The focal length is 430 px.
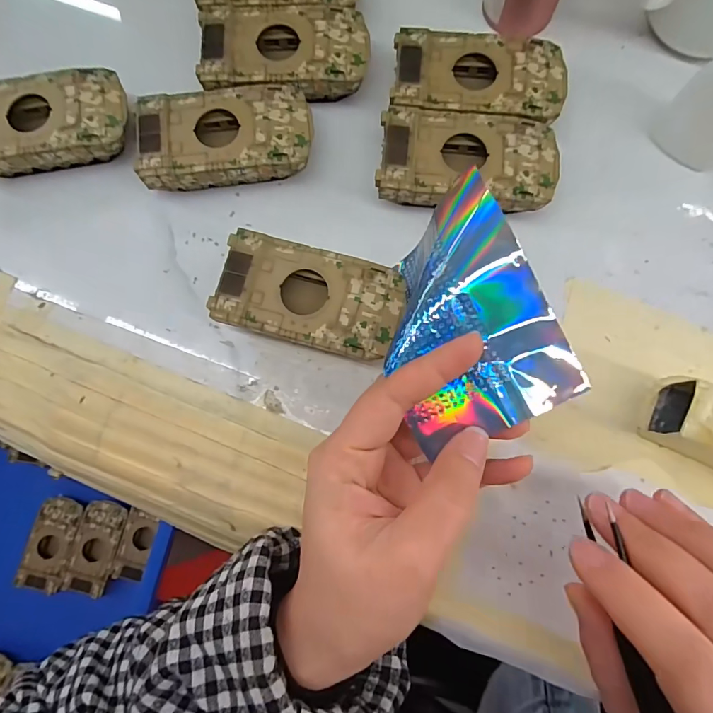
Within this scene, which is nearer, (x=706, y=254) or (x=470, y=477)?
(x=470, y=477)

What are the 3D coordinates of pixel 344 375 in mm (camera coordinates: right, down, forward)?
(-7, 11, 241)

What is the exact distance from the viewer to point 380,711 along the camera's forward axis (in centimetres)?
19.3

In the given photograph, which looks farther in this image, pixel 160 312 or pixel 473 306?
pixel 160 312

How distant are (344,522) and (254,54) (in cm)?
25.6

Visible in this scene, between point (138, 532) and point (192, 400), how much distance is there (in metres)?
0.35

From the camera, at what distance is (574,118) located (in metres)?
0.27

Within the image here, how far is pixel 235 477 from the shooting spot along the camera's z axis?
0.732ft

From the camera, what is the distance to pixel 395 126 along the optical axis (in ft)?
0.77

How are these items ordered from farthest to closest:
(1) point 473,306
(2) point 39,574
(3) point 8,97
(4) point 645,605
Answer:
(2) point 39,574
(3) point 8,97
(1) point 473,306
(4) point 645,605

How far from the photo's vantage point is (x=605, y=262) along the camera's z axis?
0.25 meters

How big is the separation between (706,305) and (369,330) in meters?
0.19

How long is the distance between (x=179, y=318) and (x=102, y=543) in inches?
14.99

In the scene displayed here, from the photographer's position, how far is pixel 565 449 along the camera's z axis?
0.23 m

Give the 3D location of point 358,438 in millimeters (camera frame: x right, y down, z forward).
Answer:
(1, 33, 173)

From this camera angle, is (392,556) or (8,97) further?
(8,97)

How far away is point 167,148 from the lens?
237mm

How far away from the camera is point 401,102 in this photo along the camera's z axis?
0.24 m

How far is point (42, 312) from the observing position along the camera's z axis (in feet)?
0.81

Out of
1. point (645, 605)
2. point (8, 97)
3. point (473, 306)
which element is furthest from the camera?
point (8, 97)

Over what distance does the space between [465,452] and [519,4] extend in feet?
0.88

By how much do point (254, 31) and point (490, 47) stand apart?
5.36 inches

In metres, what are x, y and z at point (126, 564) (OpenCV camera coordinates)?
(-0.256, 0.231, 0.479)
